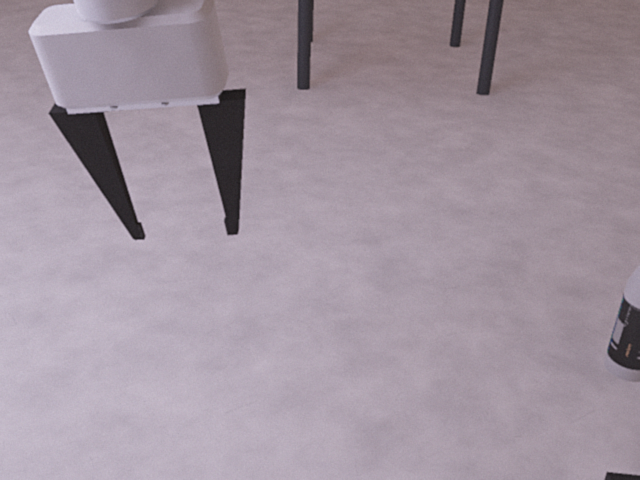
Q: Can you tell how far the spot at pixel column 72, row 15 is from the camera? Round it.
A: The depth is 17 inches.
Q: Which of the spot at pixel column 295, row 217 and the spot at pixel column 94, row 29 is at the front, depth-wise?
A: It looks like the spot at pixel column 94, row 29 is nearer.
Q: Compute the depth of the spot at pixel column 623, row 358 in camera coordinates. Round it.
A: 28 inches, roughly.
